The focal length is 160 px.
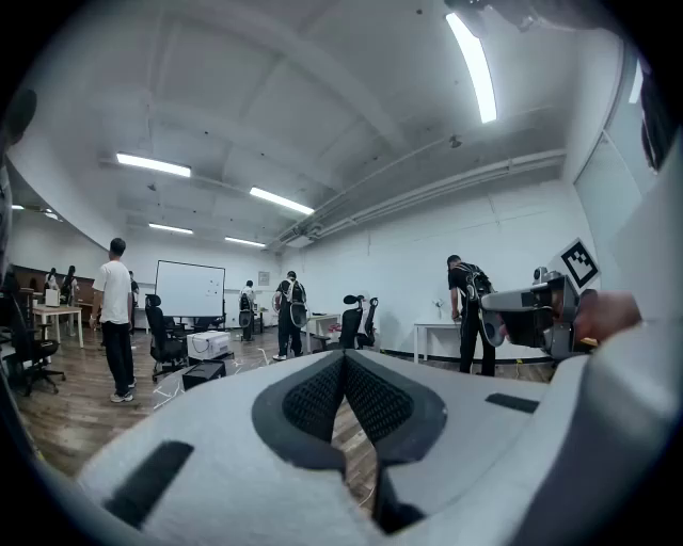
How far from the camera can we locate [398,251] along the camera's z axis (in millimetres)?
3123

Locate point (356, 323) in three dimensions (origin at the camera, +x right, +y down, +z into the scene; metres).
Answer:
(0.215, 0.692, 2.038)

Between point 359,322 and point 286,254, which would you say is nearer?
point 359,322

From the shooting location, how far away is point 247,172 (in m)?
2.714

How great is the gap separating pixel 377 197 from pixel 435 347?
325.4 cm

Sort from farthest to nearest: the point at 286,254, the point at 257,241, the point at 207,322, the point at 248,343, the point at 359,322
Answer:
the point at 286,254
the point at 257,241
the point at 248,343
the point at 207,322
the point at 359,322

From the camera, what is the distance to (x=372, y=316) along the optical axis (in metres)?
2.682

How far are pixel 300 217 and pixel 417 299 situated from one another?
11.676 feet

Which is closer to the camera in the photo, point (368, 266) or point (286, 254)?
point (368, 266)

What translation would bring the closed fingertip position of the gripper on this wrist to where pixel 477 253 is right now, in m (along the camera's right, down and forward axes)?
(2.202, -0.339, 2.017)

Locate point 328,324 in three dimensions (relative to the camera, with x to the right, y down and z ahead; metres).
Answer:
(-0.346, 1.508, 4.353)

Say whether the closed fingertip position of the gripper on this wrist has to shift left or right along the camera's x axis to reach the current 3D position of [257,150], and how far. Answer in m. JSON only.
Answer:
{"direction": "left", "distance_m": 1.499}

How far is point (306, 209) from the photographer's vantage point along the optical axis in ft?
9.786

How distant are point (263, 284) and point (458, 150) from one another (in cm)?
684.8

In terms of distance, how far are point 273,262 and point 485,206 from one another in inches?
263.82

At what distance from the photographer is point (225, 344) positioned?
156.7 cm

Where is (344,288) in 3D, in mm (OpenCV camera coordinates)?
(91, 440, 3996)

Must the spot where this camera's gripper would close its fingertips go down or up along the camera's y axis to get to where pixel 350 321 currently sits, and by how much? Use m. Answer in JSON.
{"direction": "down", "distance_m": 0.583}

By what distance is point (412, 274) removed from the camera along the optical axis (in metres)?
2.877

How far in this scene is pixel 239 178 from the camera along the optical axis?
9.289 ft

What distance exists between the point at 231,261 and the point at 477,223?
6.849 meters

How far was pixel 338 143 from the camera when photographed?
2.461 m

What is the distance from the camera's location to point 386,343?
304.8 cm

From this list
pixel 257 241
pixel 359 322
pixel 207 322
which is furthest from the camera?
pixel 257 241

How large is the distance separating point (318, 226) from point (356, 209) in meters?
1.122

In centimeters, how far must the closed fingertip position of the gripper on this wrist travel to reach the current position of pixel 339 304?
399.8

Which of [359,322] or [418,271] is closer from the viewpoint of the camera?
[359,322]
